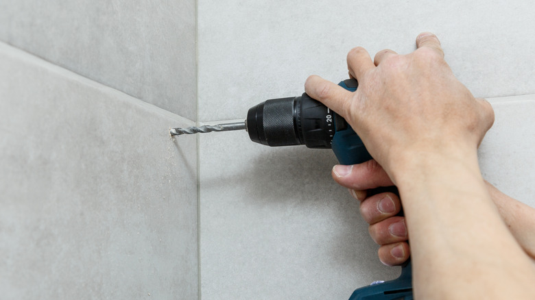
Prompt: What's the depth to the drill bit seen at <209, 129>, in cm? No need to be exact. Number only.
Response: 47

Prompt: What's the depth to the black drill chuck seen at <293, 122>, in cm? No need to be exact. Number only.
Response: 43

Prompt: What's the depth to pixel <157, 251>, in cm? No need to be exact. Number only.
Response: 43

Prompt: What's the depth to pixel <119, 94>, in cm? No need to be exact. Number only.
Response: 40

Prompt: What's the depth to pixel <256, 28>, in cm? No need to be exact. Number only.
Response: 52

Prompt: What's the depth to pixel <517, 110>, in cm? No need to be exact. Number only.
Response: 46

